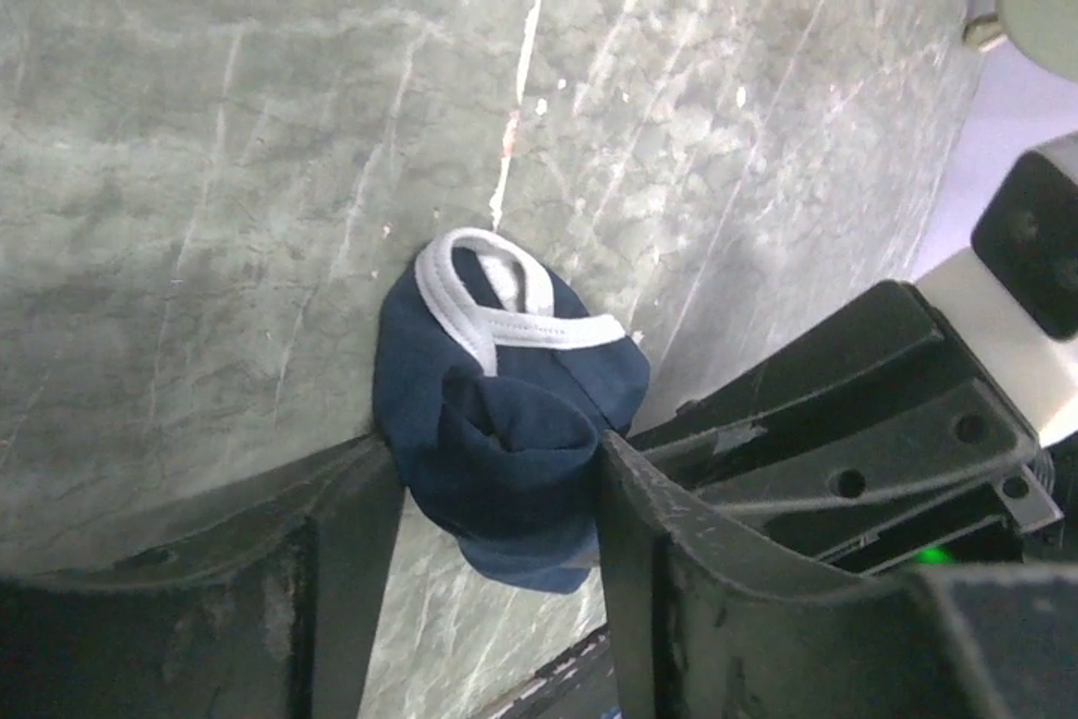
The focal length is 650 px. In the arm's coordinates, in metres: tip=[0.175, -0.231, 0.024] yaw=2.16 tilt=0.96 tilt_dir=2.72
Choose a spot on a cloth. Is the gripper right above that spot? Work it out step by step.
Cloth: pixel (497, 315)
Where the gripper would land: (489, 439)
Offset right in the image ~ 0.010 m
Offset up in the image ~ 0.026 m
Image right, in the arm's axes = (cos(yaw), sin(yaw)) = (cos(2.16), sin(2.16)) = (-0.556, 0.831)
Image up, in the arm's axes = (-sin(yaw), cos(yaw)) = (-0.831, -0.556)
Move = offset right * image right + offset up * image up = 0.010 * (-0.556, 0.831) + 0.026 * (-0.831, -0.556) = (-0.027, -0.006) m
Target = tip + move = (0.175, -0.231) + (-0.027, -0.006) = (0.148, -0.237) m
Length of the move = sqrt((-0.027)**2 + (-0.006)**2) = 0.028 m
Lined up (within 0.02 m)? 0.028 >= 0.02, so no
